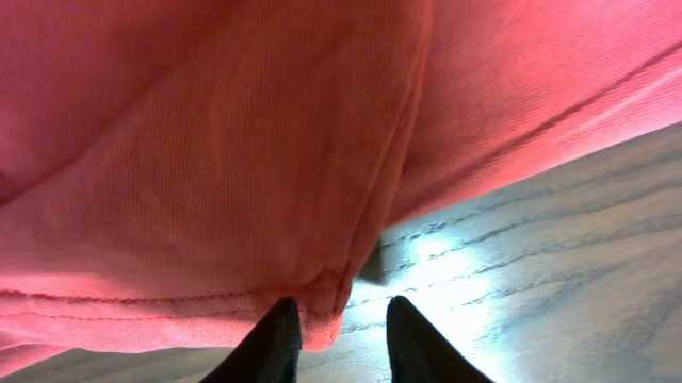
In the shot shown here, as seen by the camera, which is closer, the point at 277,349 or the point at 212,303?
the point at 277,349

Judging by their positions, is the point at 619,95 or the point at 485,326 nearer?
the point at 619,95

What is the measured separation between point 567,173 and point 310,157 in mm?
70

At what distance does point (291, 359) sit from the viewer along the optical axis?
86 mm

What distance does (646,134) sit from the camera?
0.091 m

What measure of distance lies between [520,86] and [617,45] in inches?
0.90

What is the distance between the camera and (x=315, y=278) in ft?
0.293

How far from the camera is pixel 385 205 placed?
8.6 cm

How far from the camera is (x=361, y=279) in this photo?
104 mm

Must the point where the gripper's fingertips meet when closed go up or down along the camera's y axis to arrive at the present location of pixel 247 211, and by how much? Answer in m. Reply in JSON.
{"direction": "up", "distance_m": 0.029}

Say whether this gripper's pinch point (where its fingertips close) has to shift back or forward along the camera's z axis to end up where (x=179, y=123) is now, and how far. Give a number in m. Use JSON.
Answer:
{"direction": "back", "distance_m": 0.019}

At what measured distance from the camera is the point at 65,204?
79mm

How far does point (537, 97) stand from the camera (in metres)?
0.081

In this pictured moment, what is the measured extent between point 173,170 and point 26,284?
0.052 meters

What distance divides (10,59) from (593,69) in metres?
0.131

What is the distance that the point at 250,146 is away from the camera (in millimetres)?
81

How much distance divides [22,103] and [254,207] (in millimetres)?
57

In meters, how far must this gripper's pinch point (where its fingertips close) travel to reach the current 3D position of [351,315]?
0.015

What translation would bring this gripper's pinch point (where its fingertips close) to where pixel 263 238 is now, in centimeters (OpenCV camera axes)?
(-1.9, -2.2, -0.8)

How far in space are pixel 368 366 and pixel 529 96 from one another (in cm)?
9.5

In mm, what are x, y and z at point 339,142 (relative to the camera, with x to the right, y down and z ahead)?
(-1, -12, 81)

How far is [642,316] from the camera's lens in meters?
0.110

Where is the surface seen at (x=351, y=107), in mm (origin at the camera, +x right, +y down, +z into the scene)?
(2, -19, 78)

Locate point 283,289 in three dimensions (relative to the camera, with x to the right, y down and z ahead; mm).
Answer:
(-16, 26, 91)

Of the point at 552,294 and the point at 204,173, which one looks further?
the point at 552,294
